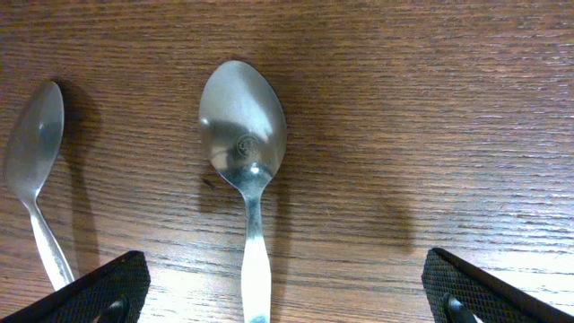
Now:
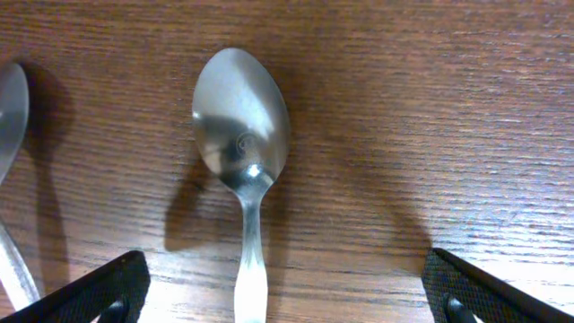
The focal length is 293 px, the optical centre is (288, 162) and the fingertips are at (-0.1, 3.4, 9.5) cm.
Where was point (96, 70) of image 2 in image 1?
[119, 84]
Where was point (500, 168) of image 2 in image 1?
[485, 161]
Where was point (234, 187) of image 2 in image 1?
[237, 183]
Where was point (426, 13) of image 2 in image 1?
[407, 21]
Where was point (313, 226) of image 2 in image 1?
[312, 218]
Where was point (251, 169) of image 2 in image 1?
[252, 167]
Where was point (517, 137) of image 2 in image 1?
[500, 132]
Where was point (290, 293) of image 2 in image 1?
[293, 281]
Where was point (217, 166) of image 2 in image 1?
[222, 165]
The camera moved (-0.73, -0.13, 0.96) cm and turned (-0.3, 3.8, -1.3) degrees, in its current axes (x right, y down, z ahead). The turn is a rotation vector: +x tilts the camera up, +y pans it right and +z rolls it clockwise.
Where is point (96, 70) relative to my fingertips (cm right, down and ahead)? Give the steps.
Same point in image 1: (119, 84)
Lens distortion: small
Corrected for the turn = (119, 84) rotated by (0.3, -3.8, 1.3) degrees = (94, 75)
Disparity in y = 75 − 70 = 5 px, too small to triangulate
Estimated depth ≈ 9.4 cm
Right of the camera = (x − centre x) × depth / focal length = (96 − 288) × 9.4 / 293 = -6.2 cm
Down from the camera = (y − centre y) × depth / focal length = (70 − 162) × 9.4 / 293 = -3.0 cm
From the fingertips = (right, down, depth) − fingertips = (-6.2, -3.0, 9.4) − (-0.1, 3.4, 9.5) = (-6.1, -6.4, -0.1) cm
Would closing now pinch that exact spot? no
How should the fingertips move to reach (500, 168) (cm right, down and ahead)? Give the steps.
Same point in image 1: (485, 161)
Lens distortion: small
Corrected for the turn = (485, 161) rotated by (0.3, -3.8, 1.3) degrees = (458, 164)
Disparity in x = 458 − 500 = -42 px
Pixels from centre = 458 − 288 = 170 px
Depth = (focal length × move right − pixels from centre × move ahead) / disparity = (293 × (-0.73) − 170 × 0.96) / (-42) = (-213.89 − 163.2) / (-42) = -377.09 / (-42) = 9.0 cm
Right of the camera = (x − centre x) × depth / focal length = (500 − 288) × 9.0 / 293 = 6.5 cm
Down from the camera = (y − centre y) × depth / focal length = (168 − 162) × 9.0 / 293 = 0.2 cm
From the fingertips = (right, down, depth) − fingertips = (6.5, 0.2, 9.0) − (-0.1, 3.4, 9.5) = (6.6, -3.2, -0.5) cm
Would closing now pinch that exact spot? no
